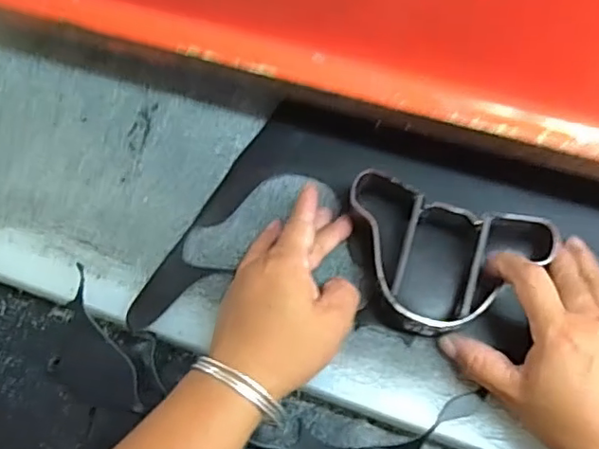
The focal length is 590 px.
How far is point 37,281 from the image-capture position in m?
0.430

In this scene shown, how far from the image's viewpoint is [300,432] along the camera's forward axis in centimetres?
41.0

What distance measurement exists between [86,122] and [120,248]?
0.387 feet

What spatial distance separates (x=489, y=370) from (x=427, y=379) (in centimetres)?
4.3

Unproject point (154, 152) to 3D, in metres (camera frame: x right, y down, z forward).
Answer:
(-0.116, -0.057, 0.471)

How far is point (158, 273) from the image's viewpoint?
42.7cm

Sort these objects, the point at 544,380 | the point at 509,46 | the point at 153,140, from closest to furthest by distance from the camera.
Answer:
1. the point at 544,380
2. the point at 509,46
3. the point at 153,140

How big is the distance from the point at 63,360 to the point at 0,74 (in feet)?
0.826

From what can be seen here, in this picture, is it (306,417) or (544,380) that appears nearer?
(544,380)

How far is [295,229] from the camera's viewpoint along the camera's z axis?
381 millimetres

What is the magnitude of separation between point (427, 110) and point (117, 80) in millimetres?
265

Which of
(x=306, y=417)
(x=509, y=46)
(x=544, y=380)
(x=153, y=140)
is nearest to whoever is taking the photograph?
(x=544, y=380)

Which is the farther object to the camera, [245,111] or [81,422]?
[245,111]

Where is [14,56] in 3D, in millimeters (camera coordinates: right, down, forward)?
(-248, -147, 512)

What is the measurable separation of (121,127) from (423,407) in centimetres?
31.6

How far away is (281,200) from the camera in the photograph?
449 millimetres

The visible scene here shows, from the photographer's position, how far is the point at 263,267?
0.358 m

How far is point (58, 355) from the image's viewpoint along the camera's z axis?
43.0 cm

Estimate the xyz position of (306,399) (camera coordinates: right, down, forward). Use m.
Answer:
(0.005, 0.125, 0.421)

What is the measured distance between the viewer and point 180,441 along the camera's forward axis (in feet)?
1.025

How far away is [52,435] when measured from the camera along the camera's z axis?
1.336 feet

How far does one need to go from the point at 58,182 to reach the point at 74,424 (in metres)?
0.181
